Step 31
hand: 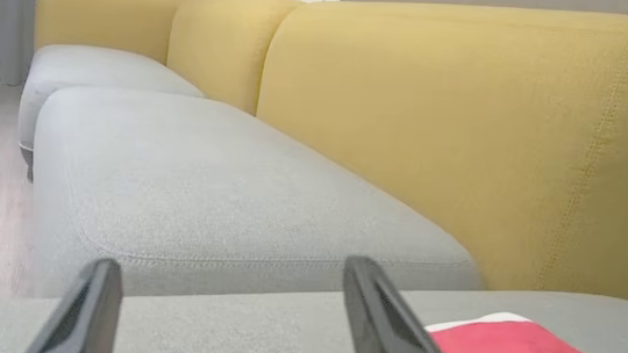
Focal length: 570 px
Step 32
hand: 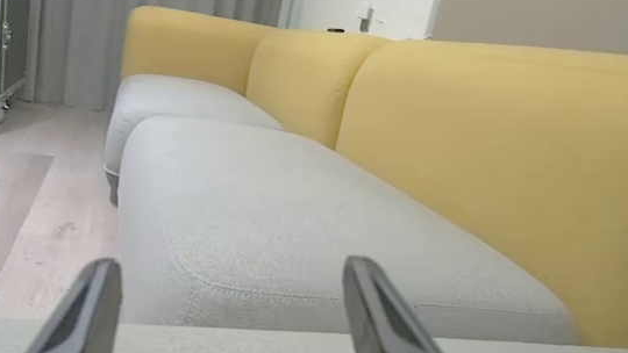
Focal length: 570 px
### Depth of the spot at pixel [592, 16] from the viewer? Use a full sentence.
The distance between the lens and the spot at pixel [592, 16] is 138.3 cm.

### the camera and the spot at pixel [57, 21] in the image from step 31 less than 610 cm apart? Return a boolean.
true

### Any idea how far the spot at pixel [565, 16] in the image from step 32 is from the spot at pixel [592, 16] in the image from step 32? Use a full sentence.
The estimated distance from the spot at pixel [592, 16] in the image from step 32 to the spot at pixel [565, 16] in the image from step 32 is 7.9 cm.

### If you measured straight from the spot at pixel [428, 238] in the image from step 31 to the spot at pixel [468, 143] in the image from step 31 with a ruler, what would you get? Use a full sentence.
The vector from the spot at pixel [428, 238] in the image from step 31 to the spot at pixel [468, 143] in the image from step 31 has a length of 18.2 cm.

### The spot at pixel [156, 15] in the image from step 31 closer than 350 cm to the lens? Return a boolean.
true

